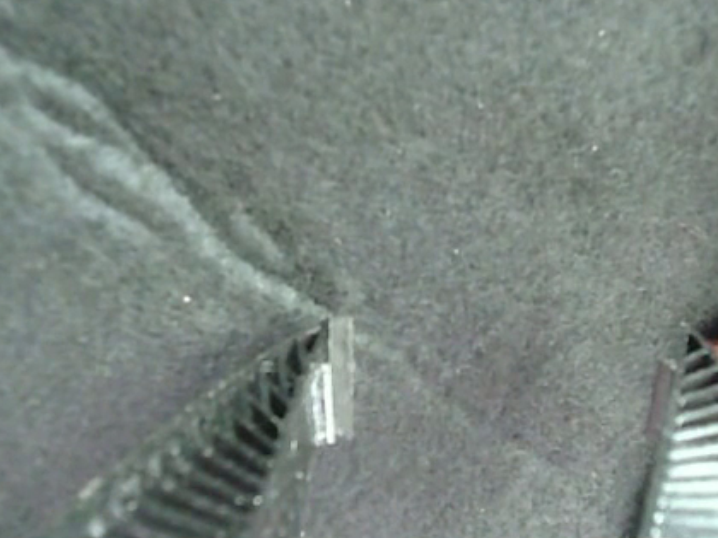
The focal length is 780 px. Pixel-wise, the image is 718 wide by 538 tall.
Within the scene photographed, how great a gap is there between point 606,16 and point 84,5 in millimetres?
80

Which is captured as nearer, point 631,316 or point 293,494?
point 293,494

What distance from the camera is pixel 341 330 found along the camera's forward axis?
13.3cm

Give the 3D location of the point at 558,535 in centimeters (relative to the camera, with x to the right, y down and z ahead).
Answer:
(4.0, 5.4, 15.8)

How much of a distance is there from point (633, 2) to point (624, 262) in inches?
1.79

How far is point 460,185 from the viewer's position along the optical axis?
130mm

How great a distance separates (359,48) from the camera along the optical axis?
12.0 centimetres

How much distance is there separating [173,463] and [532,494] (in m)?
0.083

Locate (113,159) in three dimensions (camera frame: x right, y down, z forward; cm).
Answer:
(-3.7, -1.7, 12.1)

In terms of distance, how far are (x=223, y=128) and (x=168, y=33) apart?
1.6 centimetres

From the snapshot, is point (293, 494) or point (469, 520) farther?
point (469, 520)

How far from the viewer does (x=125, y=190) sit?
12.2 cm

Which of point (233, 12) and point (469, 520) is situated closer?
point (233, 12)

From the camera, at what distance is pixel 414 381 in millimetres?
141

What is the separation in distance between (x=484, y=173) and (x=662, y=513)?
2.43 inches

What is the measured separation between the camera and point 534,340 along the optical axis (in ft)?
0.464

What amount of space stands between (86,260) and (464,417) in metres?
0.071

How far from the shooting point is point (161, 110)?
0.119m

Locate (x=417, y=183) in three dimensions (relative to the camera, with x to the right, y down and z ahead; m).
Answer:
(0.010, -0.014, 0.129)

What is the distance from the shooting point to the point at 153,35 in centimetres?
11.5

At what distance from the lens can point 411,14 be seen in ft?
0.392
